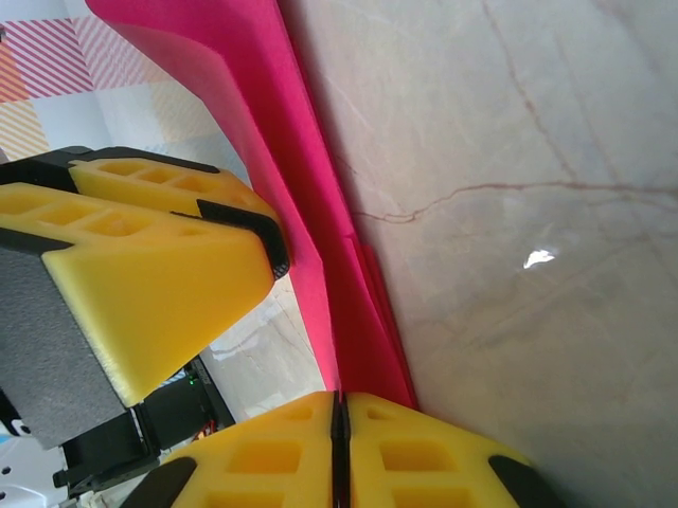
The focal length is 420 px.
What's the distance to the spot at pixel column 220, row 284 from the camera position (centimeters)?
Answer: 8.7 cm
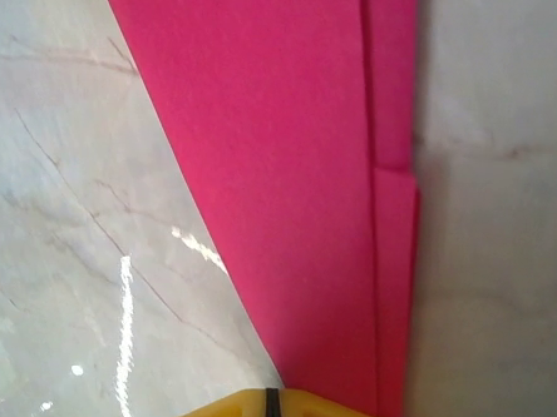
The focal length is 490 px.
What's the distance to the spot at pixel column 354, row 269 from the camera position (centimeters)?
Answer: 7.0 cm
